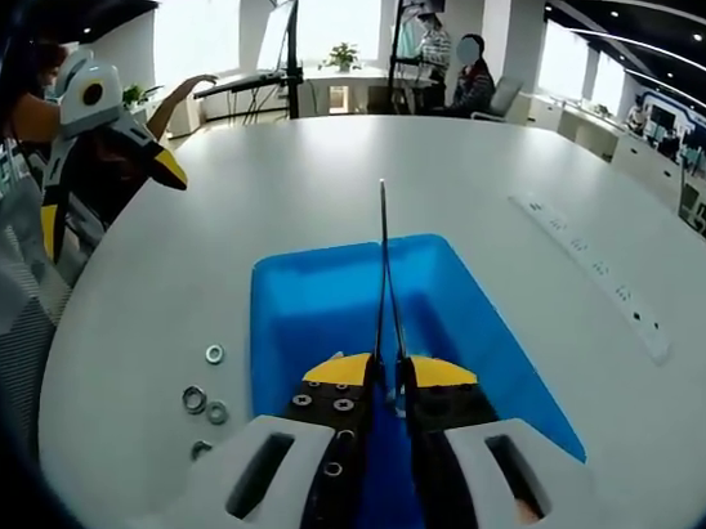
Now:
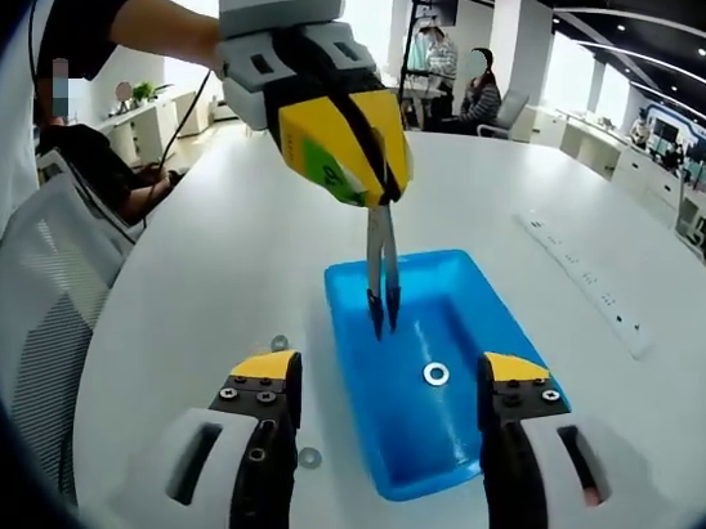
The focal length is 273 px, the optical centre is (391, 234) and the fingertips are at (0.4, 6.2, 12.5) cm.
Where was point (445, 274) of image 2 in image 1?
[417, 263]
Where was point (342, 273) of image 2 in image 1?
[276, 266]
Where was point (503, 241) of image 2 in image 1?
[497, 225]
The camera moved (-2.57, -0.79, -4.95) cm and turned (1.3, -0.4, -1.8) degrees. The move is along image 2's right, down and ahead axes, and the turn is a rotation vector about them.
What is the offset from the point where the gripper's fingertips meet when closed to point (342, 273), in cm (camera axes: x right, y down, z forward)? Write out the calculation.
In image 1: (276, 266)
Lens distortion: small
With the camera's turn undone = (276, 266) rotated by (-1.3, 0.4, 1.8) degrees = (277, 269)
Disparity in x = 277 - 342 = -65 px
Pixels from centre = 277 - 391 = -114 px
Depth = (focal length * move right - pixels from centre * move ahead) / disparity = (273 * (-2.57) - (-114) * (-4.95)) / (-65) = (-701.61 - 564.3) / (-65) = -1265.91 / (-65) = 19.5 cm
Right of the camera: about -3.6 cm
Down from the camera: about 2.9 cm
From the fingertips = (right, down, depth) - fingertips = (-3.6, 2.9, 19.5) - (0.4, 6.2, 12.5) = (-4.0, -3.3, 7.0) cm
Would closing now pinch that exact spot? no
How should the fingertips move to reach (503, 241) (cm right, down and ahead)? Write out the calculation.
In image 1: (497, 225)
Lens distortion: small
With the camera's turn undone = (497, 225) rotated by (-1.3, 0.4, 1.8) degrees = (499, 235)
Disparity in y = 235 - 241 = -6 px, too small to triangulate
Estimated depth: about 34.3 cm
Right of the camera: about 14.8 cm
Down from the camera: about 0.9 cm
From the fingertips = (right, down, depth) - fingertips = (14.8, 0.9, 34.3) - (0.4, 6.2, 12.5) = (14.4, -5.3, 21.8) cm
Would closing now pinch that exact spot? no
